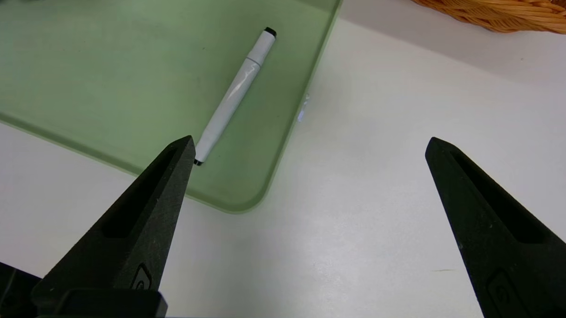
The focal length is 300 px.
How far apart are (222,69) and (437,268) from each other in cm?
30.1

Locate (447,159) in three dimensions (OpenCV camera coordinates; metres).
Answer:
(0.056, 0.000, 0.103)

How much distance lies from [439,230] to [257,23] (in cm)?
28.3

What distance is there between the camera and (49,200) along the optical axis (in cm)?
31.5

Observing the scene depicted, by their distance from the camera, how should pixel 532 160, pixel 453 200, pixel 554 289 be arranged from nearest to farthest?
pixel 554 289, pixel 453 200, pixel 532 160

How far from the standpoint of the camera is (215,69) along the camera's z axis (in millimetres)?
311

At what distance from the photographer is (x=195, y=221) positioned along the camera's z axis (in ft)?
1.024

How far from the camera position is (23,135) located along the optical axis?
0.316 metres

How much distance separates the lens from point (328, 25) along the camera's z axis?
30.9 centimetres

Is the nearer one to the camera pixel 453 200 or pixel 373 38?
pixel 453 200

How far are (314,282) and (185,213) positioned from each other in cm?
15.2

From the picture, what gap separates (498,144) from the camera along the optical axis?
308 millimetres

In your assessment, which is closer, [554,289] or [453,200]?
[554,289]

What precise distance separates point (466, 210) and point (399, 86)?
0.247 metres

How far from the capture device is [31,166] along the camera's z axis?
31.6 centimetres

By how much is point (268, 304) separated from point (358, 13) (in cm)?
31.6

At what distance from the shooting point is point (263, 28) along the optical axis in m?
0.310

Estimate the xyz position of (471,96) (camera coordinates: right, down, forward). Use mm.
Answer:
(195, -65, 309)

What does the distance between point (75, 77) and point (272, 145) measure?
0.711 ft

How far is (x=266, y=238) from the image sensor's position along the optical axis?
1.020 ft

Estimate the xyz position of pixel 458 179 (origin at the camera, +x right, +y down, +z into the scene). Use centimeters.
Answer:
(5.6, 0.7, 9.5)

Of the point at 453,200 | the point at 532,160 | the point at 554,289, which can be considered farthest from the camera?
the point at 532,160
